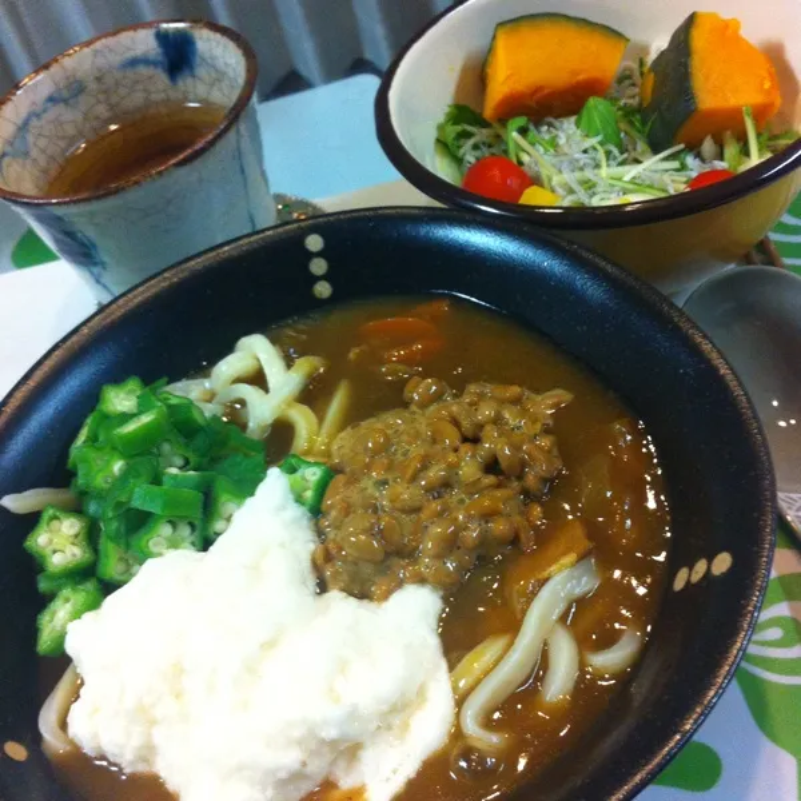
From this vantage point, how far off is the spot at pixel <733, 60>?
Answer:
Approx. 37.3 cm.
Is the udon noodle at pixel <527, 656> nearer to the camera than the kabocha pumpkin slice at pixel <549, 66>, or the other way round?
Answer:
The udon noodle.
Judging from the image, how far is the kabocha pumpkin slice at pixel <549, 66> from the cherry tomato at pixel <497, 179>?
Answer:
Approx. 4.8 cm.
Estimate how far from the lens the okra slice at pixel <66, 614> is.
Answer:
Approx. 31.4 cm.
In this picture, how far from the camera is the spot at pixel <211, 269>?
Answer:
Approx. 35.2 cm.
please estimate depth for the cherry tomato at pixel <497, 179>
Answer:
Approx. 38.5 cm.
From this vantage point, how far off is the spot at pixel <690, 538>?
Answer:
Approx. 30.2 cm.
